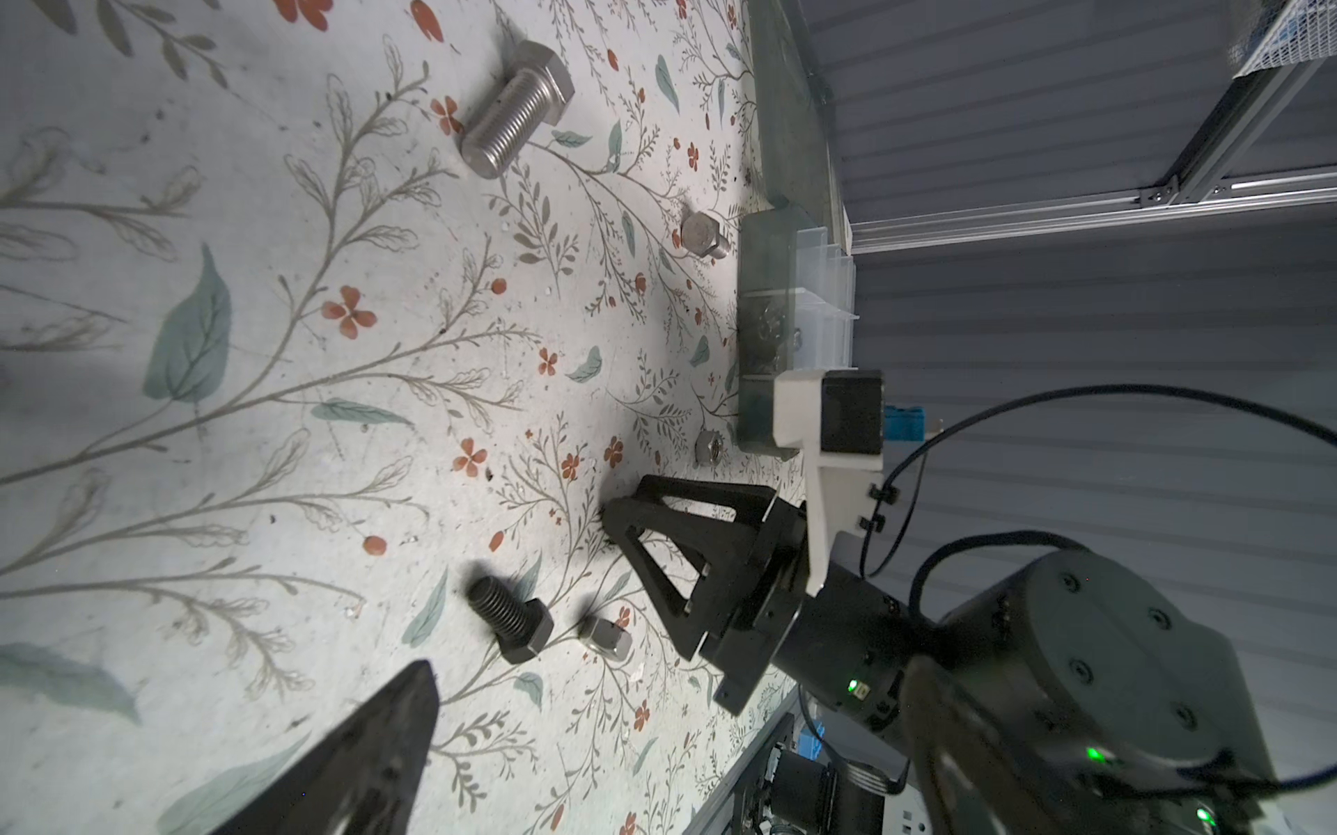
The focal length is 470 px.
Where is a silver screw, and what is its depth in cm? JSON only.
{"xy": [536, 94], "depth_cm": 17.6}
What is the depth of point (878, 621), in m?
0.212
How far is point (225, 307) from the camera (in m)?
0.117
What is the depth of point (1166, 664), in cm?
14.9
